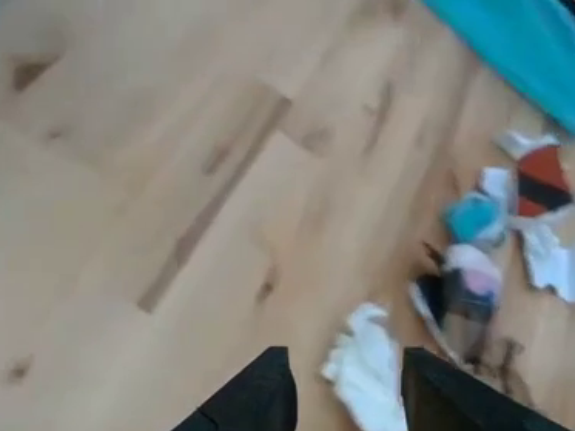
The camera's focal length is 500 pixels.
lateral delta fingertips to the trash at (359, 368)
1. left: 0.023 m
2. right: 0.023 m
Answer: 2. right: 0.023 m
Moving forward 0.4 m along where it's aimed, does the hand stay short of the trash at (359, 368)?
1. No
2. Yes
Answer: 1. No
